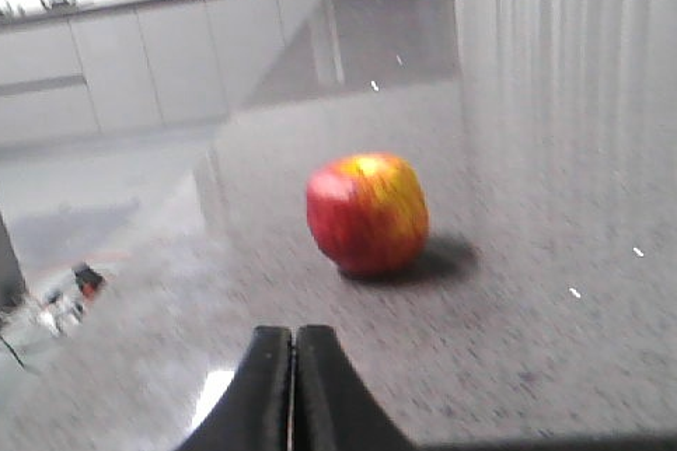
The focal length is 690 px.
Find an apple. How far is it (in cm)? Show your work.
Pixel: (369, 217)
Edges: (352, 155), (382, 275)
Size in pixels = √((382 − 352)² + (275 − 155)²) = 124 px
Physical size ≈ 7.4 cm
Depth = focal length × physical size / size in pixels = 690 × 7.4 / 124 = 41.2 cm
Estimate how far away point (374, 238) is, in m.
0.380
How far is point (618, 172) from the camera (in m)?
0.490
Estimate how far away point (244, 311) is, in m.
0.394
